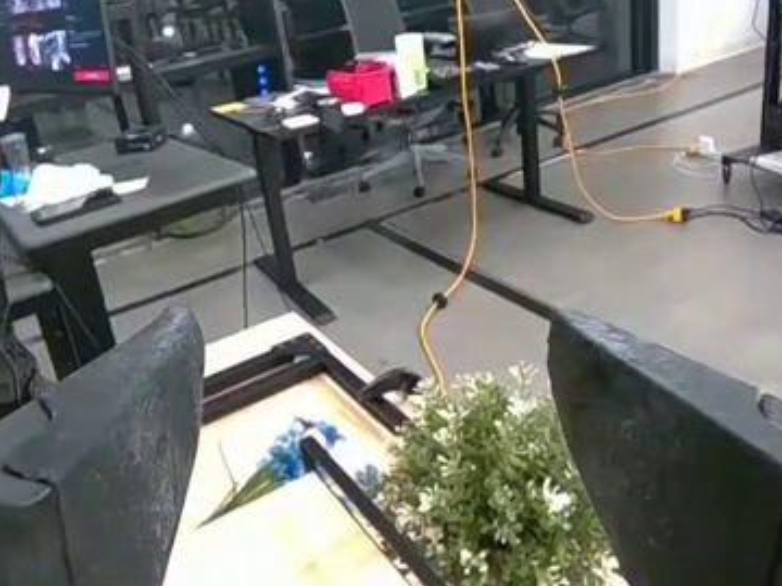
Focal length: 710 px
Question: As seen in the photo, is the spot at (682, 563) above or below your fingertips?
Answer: below

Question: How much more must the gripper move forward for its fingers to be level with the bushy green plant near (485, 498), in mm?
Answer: 271

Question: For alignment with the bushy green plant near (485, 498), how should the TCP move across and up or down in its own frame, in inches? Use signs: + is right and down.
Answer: 3.8, 11.1

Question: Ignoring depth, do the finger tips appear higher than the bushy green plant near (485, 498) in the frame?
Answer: yes

